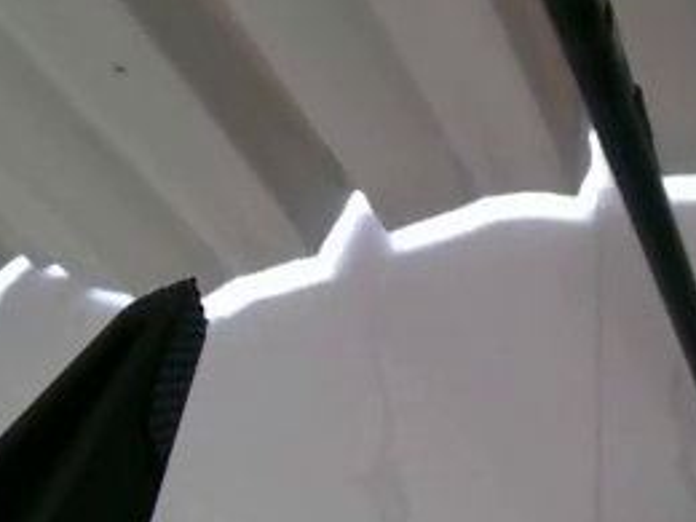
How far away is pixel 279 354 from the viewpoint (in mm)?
1173

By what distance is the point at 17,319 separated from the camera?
4.870 ft

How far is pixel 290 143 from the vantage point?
3.668 feet

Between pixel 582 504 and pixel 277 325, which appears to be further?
pixel 277 325

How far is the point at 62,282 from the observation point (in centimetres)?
147.0

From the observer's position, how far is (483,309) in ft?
3.517

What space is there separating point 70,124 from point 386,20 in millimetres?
418

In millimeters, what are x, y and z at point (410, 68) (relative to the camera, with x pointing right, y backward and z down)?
(74, -992, -212)

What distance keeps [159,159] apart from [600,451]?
0.628m

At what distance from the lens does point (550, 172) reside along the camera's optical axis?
3.447 ft

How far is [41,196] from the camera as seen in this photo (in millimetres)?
1202

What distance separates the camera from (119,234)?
1247mm

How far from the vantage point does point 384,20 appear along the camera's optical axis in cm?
95.4

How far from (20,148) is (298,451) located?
0.505m

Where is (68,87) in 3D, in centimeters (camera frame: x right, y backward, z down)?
(-30.5, -103.8, -19.0)

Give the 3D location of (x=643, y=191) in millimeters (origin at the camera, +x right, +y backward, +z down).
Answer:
(152, -436, -35)

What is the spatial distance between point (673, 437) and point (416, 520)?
29.7 centimetres

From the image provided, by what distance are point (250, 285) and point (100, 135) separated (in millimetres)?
286

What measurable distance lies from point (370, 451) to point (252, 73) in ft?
1.511
